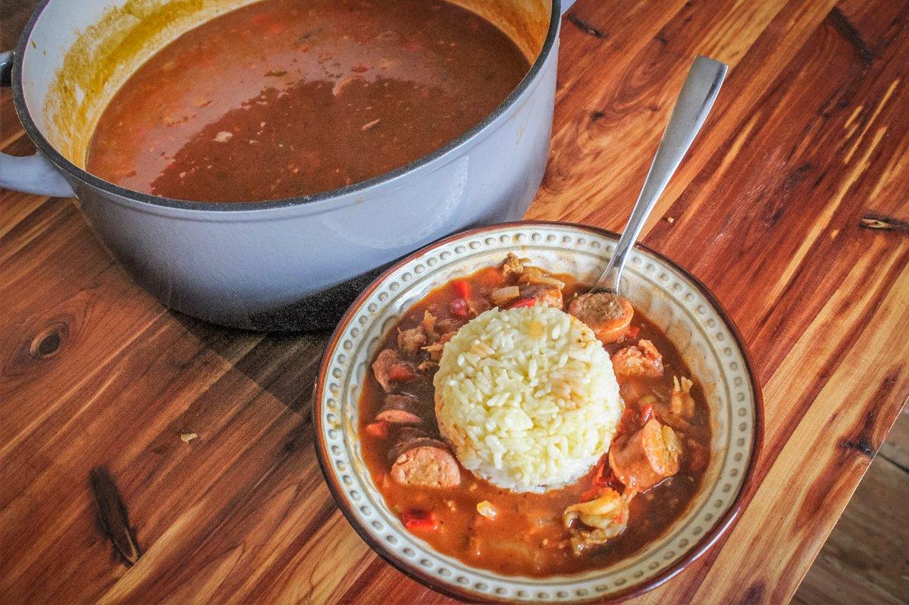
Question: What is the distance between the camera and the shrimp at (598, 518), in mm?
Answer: 561 mm

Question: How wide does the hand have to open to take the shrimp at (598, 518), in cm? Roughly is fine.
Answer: 2 cm

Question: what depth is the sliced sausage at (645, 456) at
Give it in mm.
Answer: 572 mm

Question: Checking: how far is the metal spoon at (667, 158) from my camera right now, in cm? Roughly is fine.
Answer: 64 cm

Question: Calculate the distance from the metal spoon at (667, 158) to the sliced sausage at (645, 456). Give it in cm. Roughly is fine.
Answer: 17 cm

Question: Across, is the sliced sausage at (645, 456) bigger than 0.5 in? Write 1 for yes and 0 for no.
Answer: 1

